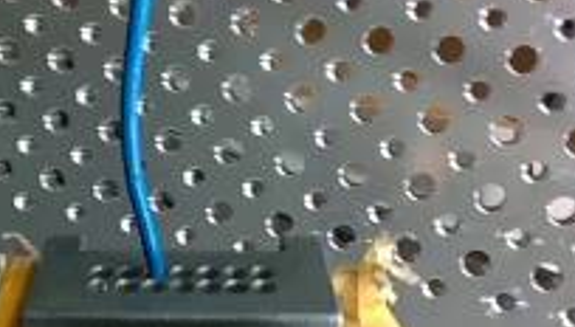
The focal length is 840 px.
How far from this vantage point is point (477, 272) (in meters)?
0.26

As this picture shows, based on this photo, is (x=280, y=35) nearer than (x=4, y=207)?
Yes

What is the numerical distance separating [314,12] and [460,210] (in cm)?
7.3

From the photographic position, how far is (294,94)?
10.42 inches

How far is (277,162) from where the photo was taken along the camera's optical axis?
268mm

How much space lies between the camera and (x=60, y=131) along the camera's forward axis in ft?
0.92

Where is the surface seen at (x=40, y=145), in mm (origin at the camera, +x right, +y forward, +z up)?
(-83, 280, 7)

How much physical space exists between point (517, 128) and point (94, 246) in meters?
0.14

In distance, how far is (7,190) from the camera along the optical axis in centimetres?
28.5

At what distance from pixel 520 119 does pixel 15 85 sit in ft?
0.52

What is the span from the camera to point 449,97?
257mm

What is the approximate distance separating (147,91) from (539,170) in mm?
121

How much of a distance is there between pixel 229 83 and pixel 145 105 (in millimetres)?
30

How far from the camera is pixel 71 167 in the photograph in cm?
27.9

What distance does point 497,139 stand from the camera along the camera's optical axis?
0.847 feet

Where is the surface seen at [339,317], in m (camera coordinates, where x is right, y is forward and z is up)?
(0.007, 0.110, -0.020)

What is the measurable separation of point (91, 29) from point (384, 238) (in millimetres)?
116

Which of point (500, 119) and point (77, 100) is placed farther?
point (77, 100)

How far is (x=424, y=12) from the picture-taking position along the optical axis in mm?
257

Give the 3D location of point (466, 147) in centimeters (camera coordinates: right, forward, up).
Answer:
(5.2, 25.8, 0.4)
